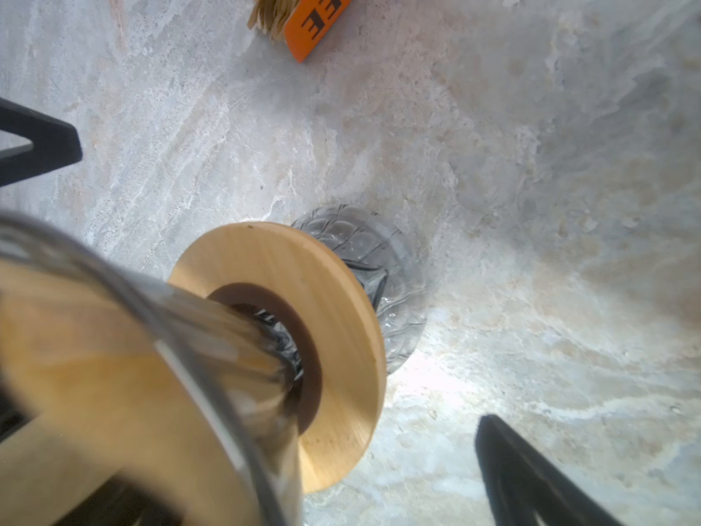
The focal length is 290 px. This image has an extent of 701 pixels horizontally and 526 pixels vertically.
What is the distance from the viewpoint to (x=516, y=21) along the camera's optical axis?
0.521 feet

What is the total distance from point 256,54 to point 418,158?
0.14 meters

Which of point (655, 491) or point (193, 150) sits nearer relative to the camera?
point (655, 491)

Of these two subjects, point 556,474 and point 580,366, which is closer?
point 556,474

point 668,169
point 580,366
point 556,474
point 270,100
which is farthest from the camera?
point 270,100

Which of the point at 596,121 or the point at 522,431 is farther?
the point at 522,431

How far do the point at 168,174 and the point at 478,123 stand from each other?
0.835 ft

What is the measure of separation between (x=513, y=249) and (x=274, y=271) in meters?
0.14

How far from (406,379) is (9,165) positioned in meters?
0.23

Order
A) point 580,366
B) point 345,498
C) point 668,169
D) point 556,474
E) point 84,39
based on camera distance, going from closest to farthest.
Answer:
point 556,474, point 668,169, point 580,366, point 345,498, point 84,39

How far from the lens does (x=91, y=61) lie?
0.907 ft

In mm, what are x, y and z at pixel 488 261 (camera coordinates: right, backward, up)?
(82, -179, 1)

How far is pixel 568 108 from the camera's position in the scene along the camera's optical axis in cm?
15.6

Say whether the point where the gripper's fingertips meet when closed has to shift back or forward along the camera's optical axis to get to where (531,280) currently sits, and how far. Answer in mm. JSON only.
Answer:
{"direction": "forward", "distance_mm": 78}

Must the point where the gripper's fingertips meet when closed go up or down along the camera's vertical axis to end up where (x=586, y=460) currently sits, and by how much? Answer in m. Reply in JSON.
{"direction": "down", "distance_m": 0.056}

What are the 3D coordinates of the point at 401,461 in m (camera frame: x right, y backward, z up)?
(0.037, -0.216, -0.136)

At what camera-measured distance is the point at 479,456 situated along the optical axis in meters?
0.10

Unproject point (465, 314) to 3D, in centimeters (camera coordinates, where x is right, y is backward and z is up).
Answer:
(7.1, -18.7, -3.0)

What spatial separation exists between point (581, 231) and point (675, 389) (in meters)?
0.09

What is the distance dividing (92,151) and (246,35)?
0.688 ft

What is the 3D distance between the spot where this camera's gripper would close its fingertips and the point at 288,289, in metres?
0.04

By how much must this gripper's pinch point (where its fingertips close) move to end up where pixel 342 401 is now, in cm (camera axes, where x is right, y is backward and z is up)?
(0.2, -0.4, 0.7)

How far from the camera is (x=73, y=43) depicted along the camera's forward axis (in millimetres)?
283

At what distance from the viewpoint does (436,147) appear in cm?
18.1

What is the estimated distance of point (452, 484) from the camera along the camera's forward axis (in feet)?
0.67

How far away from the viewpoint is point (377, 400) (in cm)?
9.4

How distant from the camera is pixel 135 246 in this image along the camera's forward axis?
0.29 m
